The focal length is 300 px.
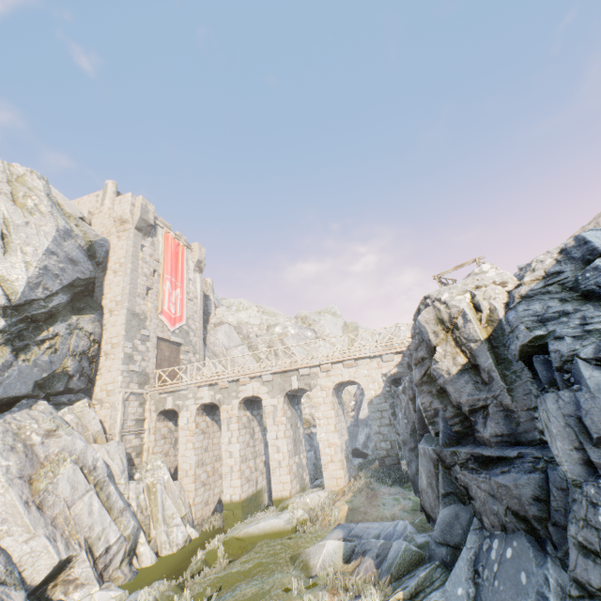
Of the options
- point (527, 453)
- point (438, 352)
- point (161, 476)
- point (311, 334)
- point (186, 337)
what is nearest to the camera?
point (527, 453)

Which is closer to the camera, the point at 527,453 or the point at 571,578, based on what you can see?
the point at 571,578

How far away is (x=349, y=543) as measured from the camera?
9.25 metres

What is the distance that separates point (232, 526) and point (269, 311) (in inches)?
1181

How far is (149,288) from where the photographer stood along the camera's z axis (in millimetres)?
23031

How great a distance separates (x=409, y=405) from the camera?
12.6m

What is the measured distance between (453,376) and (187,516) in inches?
666

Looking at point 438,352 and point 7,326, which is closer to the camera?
point 438,352

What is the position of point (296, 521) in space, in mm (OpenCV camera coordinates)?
(-172, 8998, 12227)

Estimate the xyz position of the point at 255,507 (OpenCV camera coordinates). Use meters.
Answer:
(-2.71, 12.60, 18.28)

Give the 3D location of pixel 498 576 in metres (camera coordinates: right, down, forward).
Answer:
(4.00, 5.58, 6.09)

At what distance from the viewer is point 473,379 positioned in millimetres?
7758

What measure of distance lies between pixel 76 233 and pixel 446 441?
2237 centimetres

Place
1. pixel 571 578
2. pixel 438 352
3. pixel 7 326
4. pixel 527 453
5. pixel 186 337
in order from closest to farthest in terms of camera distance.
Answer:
pixel 571 578, pixel 527 453, pixel 438 352, pixel 7 326, pixel 186 337

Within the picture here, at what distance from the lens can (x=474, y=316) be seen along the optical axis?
802 cm

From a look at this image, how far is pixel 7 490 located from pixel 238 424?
10157 mm

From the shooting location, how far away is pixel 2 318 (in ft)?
41.4

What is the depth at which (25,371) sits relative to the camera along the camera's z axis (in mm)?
13617

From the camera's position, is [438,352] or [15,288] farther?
[15,288]

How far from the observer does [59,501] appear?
11758 mm

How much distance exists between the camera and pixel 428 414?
9938mm

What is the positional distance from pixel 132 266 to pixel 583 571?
80.9 feet

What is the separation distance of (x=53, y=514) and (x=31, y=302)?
9.26 metres
